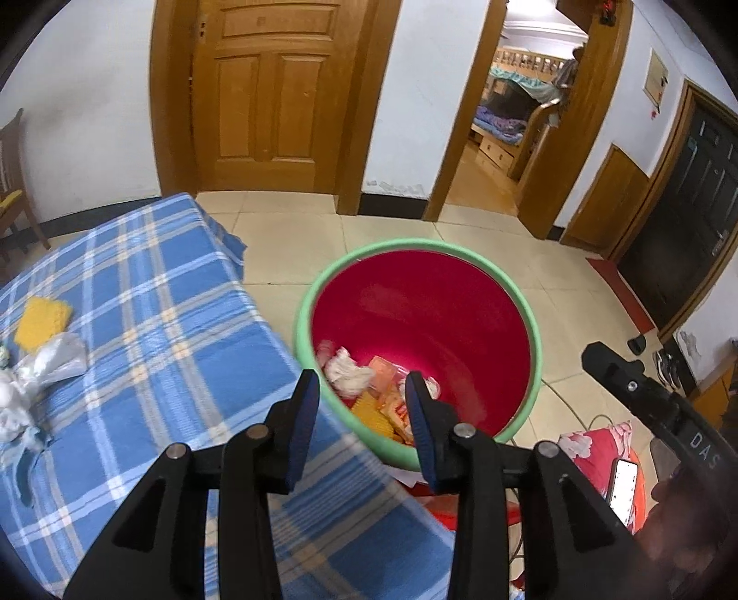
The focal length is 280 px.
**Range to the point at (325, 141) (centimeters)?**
122.6 cm from the camera.

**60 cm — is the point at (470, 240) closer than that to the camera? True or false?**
false

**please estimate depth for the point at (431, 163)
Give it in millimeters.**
Close to 1194 mm.

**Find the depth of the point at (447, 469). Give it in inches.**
2.6 in from the camera.

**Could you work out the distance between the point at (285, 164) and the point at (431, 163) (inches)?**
28.8 in or so.

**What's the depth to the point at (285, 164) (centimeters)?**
Somewhere near 128.2 cm.

